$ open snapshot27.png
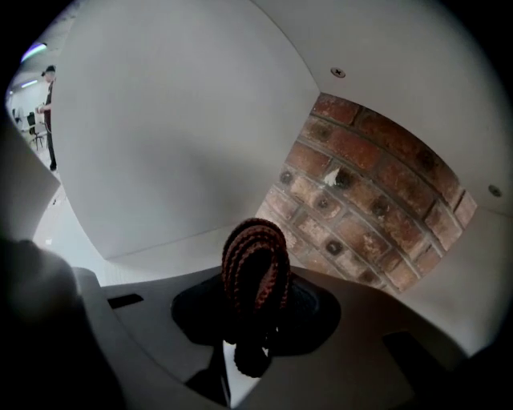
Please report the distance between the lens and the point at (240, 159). About 12.3 cm.
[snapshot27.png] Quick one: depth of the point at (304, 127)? About 21.6 cm.
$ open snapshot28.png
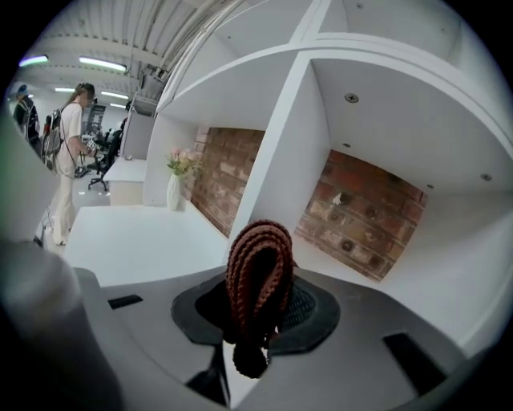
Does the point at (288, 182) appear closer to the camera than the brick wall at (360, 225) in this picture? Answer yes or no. Yes.
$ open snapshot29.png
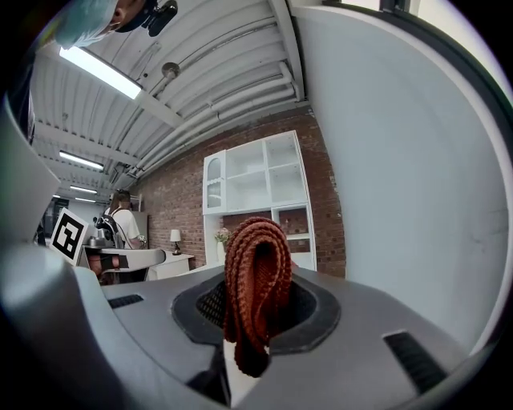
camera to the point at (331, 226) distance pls About 104.0 cm.
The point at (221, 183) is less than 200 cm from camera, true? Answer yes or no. Yes.
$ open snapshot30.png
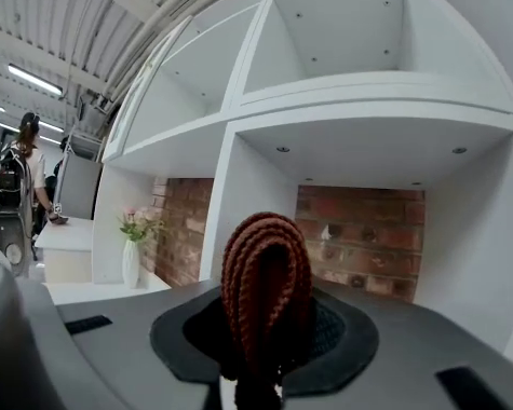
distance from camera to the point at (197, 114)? About 57.1 cm.
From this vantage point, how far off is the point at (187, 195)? About 67.8 cm.
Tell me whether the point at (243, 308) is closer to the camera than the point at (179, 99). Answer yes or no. Yes.
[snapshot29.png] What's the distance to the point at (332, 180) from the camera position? About 109.2 cm.
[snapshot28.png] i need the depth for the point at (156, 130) About 43.9 cm.
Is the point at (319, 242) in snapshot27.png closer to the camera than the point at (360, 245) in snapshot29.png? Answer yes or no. Yes.
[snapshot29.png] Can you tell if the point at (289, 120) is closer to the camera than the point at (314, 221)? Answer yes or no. No.
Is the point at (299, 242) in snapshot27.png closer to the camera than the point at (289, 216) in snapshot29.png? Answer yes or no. Yes.
